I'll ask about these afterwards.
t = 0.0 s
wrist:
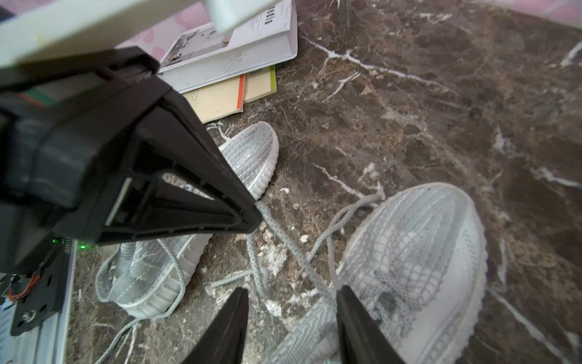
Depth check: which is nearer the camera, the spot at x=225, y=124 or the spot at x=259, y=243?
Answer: the spot at x=259, y=243
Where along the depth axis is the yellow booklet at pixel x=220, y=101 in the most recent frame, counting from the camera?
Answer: 14.1 inches
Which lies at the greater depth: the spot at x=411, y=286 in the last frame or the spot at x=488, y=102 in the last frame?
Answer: the spot at x=488, y=102 in the last frame
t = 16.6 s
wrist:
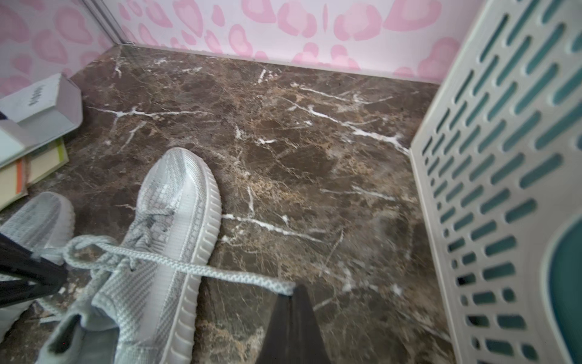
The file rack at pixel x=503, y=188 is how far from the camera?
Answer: 4.9 inches
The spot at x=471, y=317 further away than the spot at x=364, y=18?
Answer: no
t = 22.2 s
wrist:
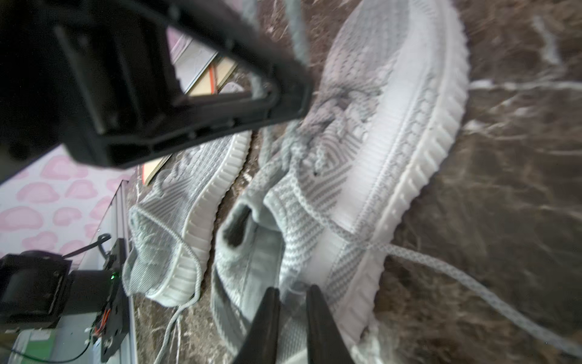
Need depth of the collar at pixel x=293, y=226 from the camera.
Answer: 3.7 inches
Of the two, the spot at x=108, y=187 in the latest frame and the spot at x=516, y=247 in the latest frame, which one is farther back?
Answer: the spot at x=108, y=187 in the latest frame
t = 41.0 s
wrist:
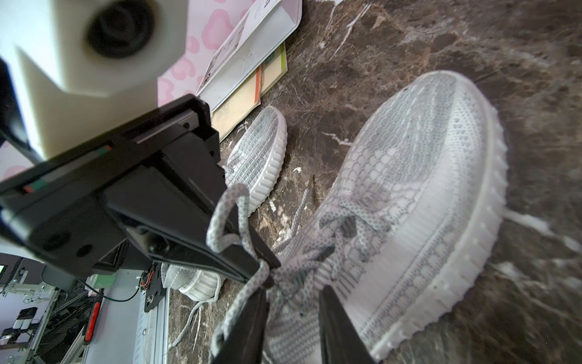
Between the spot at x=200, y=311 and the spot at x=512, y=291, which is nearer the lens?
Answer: the spot at x=512, y=291
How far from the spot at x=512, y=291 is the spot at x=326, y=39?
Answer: 11.8 inches
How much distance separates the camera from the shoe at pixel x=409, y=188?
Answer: 4.6 inches
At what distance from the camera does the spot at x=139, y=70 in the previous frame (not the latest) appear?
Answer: 2.5 inches
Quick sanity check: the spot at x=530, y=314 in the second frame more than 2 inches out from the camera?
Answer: yes
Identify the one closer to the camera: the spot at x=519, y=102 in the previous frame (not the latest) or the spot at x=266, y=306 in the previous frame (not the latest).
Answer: the spot at x=266, y=306 in the previous frame (not the latest)
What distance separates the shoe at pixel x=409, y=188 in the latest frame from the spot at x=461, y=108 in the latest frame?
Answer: 2.0 inches
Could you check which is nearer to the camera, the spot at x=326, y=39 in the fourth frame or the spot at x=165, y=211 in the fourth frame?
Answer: the spot at x=165, y=211 in the fourth frame
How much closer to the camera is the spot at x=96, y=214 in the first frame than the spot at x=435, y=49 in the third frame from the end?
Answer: 9.2 inches
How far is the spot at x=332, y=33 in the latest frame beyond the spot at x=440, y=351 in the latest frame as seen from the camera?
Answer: 6.4 inches
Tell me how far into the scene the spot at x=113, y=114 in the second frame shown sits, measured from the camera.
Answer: 15.2 inches
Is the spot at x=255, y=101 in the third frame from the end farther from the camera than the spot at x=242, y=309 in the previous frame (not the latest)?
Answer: yes
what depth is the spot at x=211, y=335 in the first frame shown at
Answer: 2.6 inches
